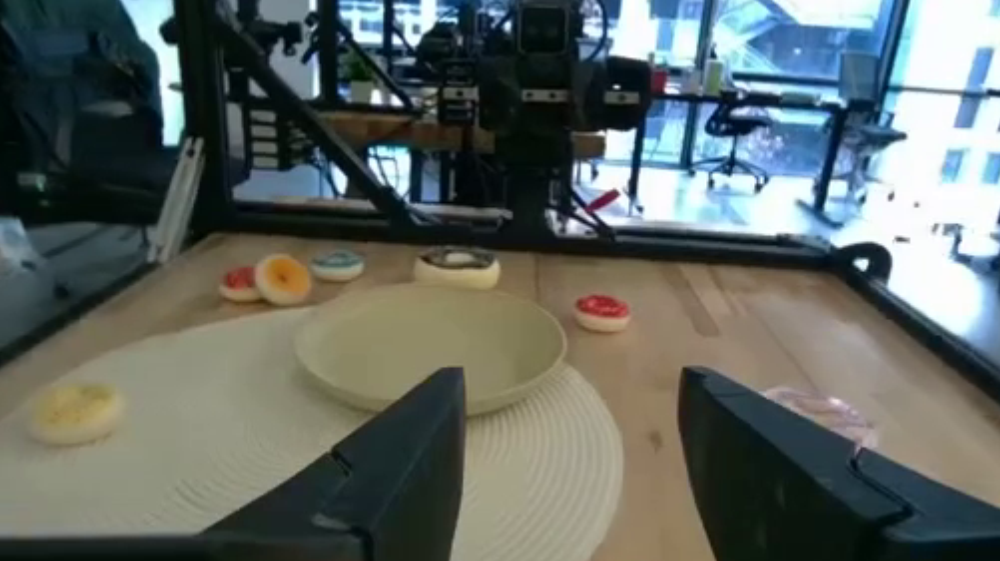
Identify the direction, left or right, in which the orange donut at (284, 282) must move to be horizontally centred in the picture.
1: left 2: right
2
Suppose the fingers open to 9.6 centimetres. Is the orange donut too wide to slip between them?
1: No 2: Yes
1
